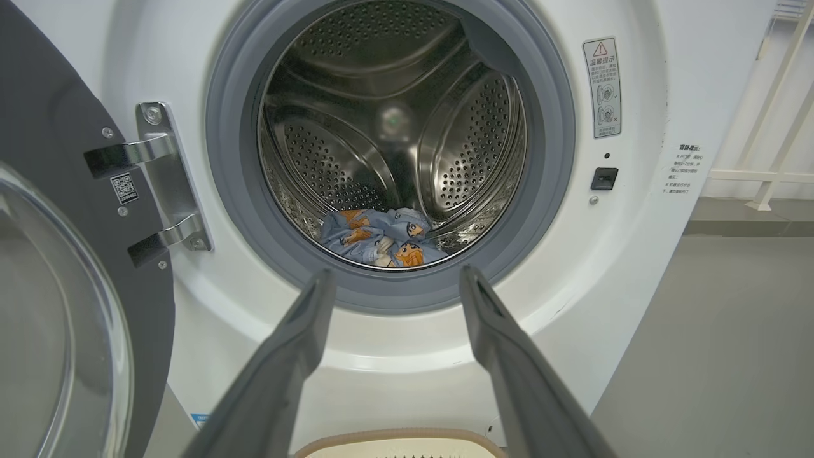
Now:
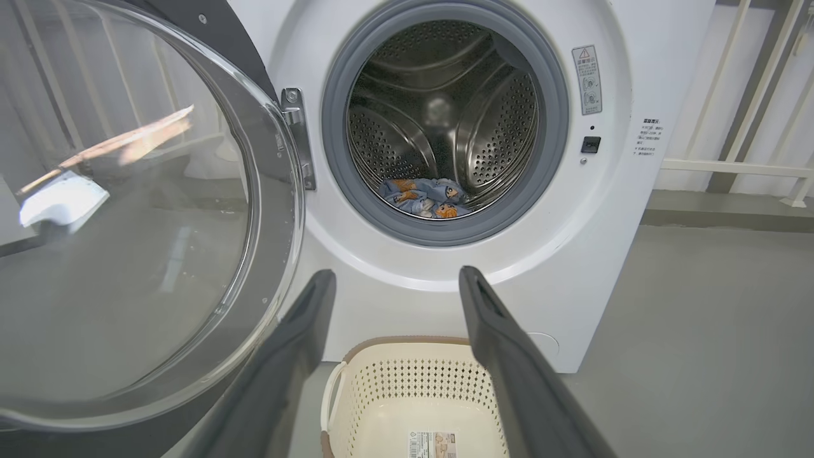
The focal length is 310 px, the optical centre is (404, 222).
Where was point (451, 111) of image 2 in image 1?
[411, 123]
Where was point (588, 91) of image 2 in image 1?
[604, 104]
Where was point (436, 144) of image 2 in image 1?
[394, 162]
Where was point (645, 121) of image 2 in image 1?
[681, 147]
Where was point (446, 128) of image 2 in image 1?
[406, 144]
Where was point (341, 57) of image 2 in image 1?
[224, 51]
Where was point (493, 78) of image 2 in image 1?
[461, 83]
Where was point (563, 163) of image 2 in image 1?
[566, 203]
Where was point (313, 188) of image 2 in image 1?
[207, 247]
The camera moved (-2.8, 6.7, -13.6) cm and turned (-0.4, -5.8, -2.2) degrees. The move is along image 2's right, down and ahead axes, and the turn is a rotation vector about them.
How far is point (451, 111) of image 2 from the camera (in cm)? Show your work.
In image 1: (411, 123)
Lens distortion: small
Corrected for the turn = (411, 123) rotated by (0.4, 5.8, 2.2) degrees = (447, 121)
Parallax in y = 121 - 111 = 10 px
Pixels from centre = 121 - 222 = -101 px
Depth = (focal length * move down - pixels from centre * move ahead) / parallax = (310 * 6.7 - (-101) * (-13.6)) / 10 = (2077 - 1373.6) / 10 = 703.4 / 10 = 70.3 cm
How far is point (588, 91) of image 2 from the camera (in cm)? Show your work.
In image 1: (604, 104)
Lens distortion: small
Corrected for the turn = (604, 104) rotated by (0.4, 5.8, 2.2) degrees = (657, 101)
Parallax in x = 657 - 588 = 69 px
Pixels from centre = 657 - 404 = 253 px
Depth = (focal length * move right - pixels from centre * move ahead) / parallax = (310 * (-2.8) - 253 * (-13.6)) / 69 = (-868 - (-3440.8)) / 69 = 2572.8 / 69 = 37.3 cm
